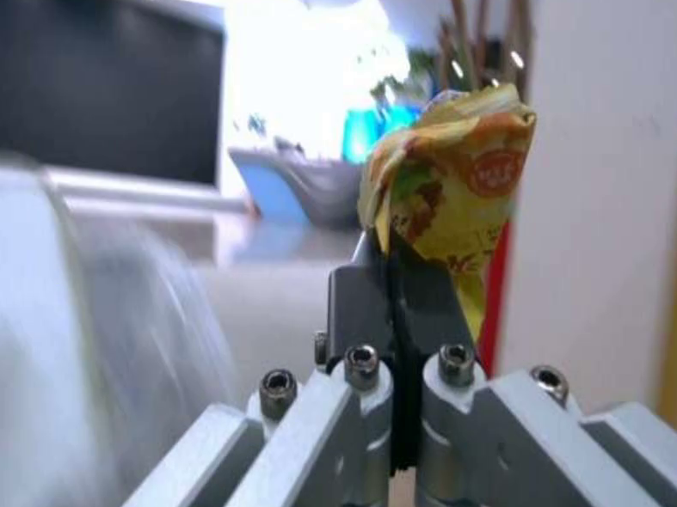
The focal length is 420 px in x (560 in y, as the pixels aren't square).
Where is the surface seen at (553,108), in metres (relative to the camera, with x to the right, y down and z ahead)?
(0.588, -0.297, 1.118)

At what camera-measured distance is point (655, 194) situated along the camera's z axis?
940 mm

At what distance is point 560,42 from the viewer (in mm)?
1106

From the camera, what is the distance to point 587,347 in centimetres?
105.2

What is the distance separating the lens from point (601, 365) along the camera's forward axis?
1026 millimetres

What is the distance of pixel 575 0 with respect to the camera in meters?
1.078

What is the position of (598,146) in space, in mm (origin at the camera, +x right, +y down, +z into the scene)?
(658, -204, 1032)

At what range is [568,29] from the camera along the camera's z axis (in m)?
1.093

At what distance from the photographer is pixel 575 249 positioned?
1.074 meters

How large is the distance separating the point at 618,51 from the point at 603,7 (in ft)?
0.329

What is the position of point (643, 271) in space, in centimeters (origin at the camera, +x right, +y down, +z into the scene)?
(72.0, 3.1, 95.7)

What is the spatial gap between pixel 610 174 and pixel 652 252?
17.1 cm

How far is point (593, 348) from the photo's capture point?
1039 millimetres

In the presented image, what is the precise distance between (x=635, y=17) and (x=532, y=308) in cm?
59.7

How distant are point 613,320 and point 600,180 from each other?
265 millimetres

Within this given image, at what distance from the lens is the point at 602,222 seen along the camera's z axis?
1.026 m
